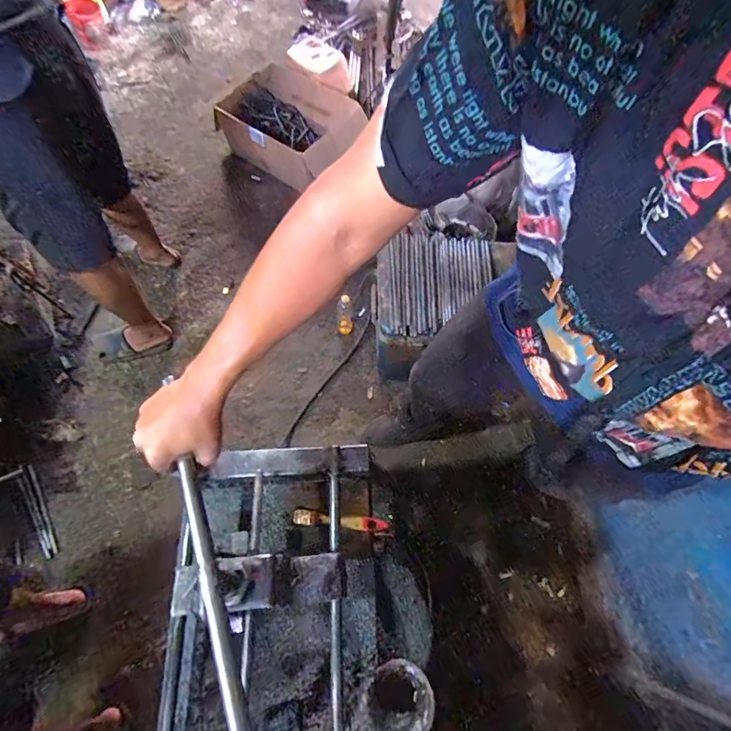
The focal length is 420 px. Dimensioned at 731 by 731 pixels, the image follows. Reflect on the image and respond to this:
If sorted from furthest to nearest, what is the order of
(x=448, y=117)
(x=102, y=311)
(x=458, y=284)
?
1. (x=102, y=311)
2. (x=458, y=284)
3. (x=448, y=117)

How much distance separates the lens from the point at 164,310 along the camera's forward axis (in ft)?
5.021

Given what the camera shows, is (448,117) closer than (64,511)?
Yes

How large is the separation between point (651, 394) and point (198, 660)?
0.671 meters

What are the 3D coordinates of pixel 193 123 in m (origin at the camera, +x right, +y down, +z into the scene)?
(-0.854, -1.199, 2.064)

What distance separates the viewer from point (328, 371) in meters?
1.426

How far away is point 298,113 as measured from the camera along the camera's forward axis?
1.836 metres

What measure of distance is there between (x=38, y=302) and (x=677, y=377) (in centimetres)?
172.9

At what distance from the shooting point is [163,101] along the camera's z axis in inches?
83.17

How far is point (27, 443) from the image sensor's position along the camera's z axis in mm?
1301

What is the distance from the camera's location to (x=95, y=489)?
1.332 meters

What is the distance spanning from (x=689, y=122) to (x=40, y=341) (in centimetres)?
171.1

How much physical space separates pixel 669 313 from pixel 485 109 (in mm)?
166

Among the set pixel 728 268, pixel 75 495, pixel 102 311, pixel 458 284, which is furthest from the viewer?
pixel 102 311

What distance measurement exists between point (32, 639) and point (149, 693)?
0.342 meters

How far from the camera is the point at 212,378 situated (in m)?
0.439

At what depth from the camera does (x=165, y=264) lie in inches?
63.61

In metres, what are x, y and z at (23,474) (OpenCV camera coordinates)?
(-0.980, 0.310, 1.221)

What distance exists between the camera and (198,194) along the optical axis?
1811 mm

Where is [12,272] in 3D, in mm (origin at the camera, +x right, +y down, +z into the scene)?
(-1122, -298, 1338)

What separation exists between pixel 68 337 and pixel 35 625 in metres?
0.861

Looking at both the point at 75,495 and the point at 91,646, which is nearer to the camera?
the point at 91,646

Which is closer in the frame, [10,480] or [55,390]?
[10,480]
